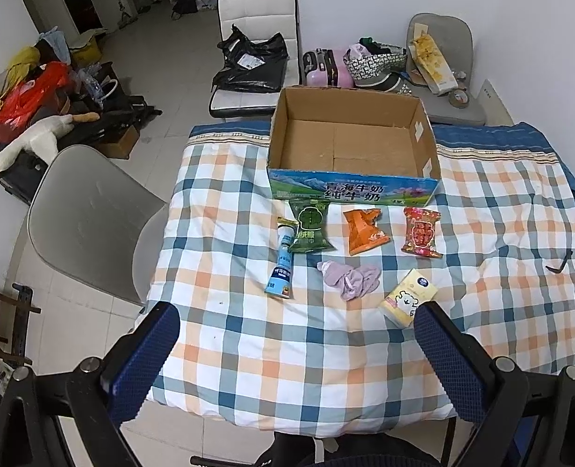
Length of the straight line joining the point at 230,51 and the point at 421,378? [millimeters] The distance is about 1486 mm.
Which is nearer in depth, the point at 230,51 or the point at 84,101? The point at 230,51 is in front.
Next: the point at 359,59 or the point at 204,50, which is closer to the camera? Looks like the point at 359,59.
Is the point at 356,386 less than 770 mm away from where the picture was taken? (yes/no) Yes.
